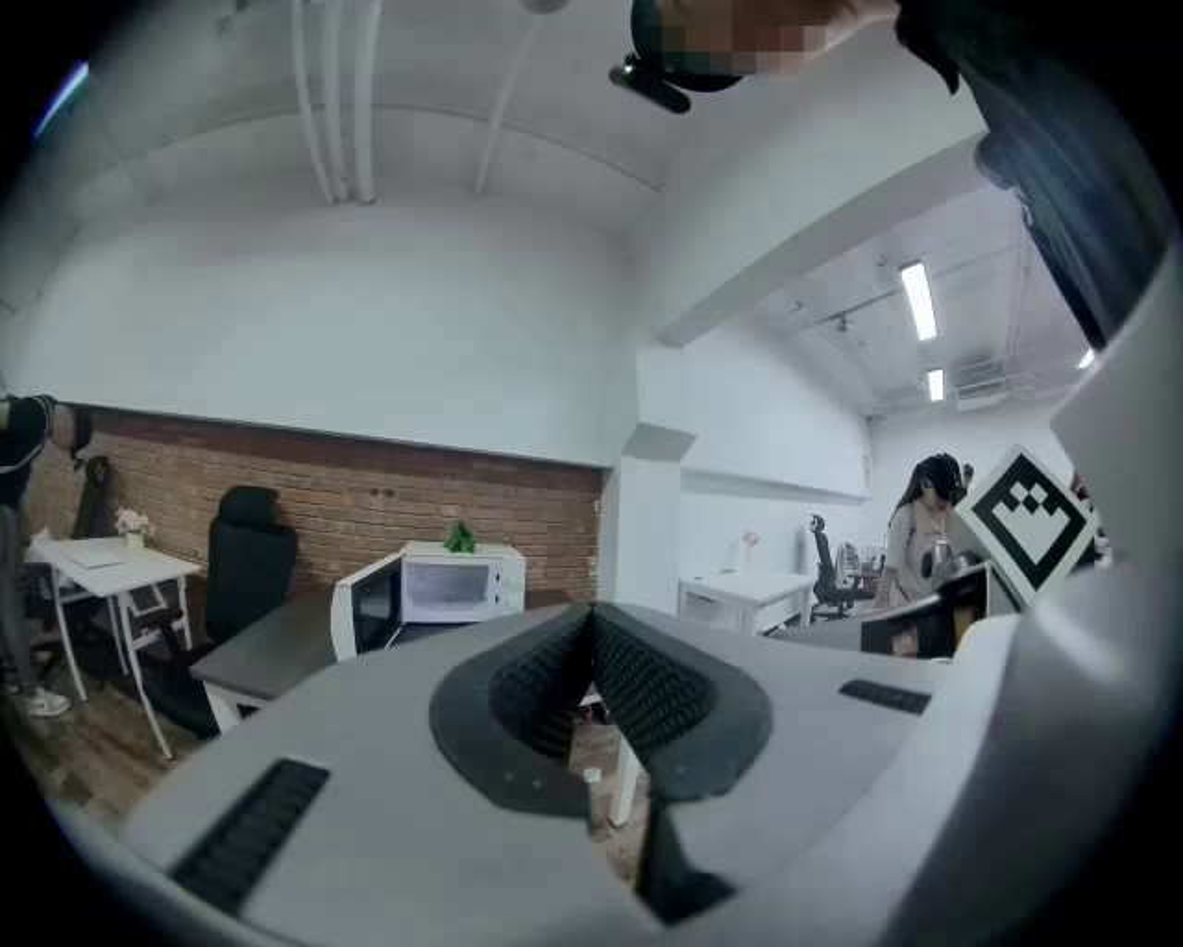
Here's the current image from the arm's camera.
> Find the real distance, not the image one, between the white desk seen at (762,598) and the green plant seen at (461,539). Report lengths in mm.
~1440 millimeters
